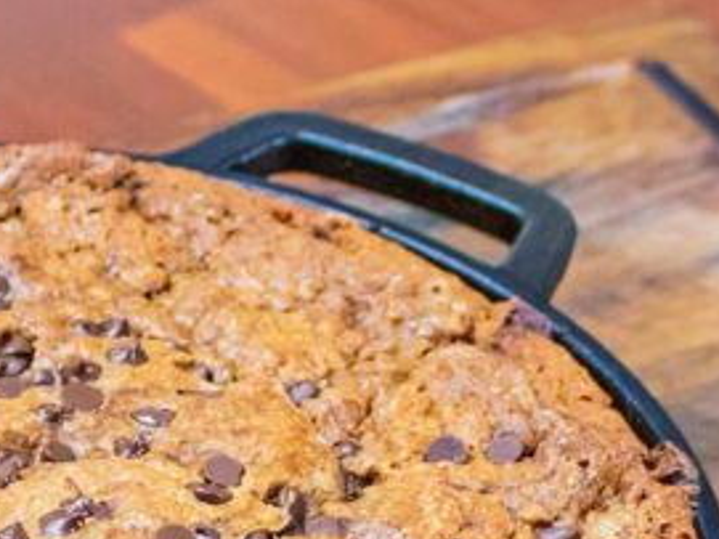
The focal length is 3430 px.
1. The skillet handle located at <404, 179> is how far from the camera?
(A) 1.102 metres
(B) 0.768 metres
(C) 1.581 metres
B
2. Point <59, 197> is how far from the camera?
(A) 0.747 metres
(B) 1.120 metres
A
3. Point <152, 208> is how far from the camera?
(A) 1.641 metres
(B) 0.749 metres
B
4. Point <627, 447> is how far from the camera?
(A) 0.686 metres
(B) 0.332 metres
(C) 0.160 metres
A
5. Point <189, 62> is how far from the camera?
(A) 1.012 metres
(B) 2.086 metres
A
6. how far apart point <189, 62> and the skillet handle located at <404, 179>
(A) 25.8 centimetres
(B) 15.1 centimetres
A
